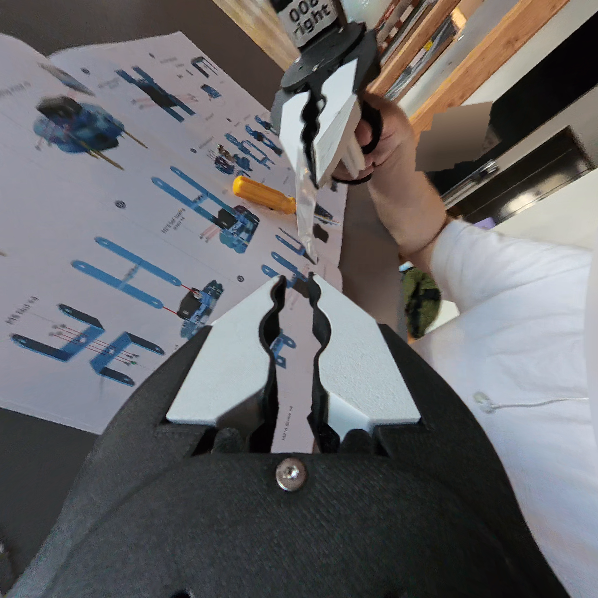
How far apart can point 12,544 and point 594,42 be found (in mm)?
5703

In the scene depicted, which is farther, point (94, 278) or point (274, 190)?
point (274, 190)

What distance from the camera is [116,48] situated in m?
0.232

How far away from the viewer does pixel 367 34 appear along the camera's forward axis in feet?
0.606

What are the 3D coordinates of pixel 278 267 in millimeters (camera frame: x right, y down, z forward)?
(-18, -27, 213)

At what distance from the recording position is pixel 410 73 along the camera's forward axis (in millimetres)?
4548

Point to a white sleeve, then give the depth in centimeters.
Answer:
[476,265], 34.0 centimeters

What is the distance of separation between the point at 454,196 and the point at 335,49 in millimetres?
5591

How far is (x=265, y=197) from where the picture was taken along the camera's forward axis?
0.245 m

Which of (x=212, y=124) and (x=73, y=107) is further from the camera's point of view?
(x=212, y=124)

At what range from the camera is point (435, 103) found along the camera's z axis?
1.903 m

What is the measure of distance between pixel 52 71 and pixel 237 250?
16.2 centimetres

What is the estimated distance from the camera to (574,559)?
16.6 centimetres

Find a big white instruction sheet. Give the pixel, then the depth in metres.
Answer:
(97, 210), 0.148 metres

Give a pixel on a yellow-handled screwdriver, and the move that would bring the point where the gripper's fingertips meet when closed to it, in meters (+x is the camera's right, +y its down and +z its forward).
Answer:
(262, 196), offset (-0.035, -0.085, 0.090)

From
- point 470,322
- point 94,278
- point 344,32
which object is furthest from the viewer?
point 470,322

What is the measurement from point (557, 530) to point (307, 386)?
201 mm

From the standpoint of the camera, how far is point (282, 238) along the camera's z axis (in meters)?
0.235

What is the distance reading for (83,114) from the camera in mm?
163

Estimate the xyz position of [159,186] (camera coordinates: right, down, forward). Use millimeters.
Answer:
(-98, -79, 176)
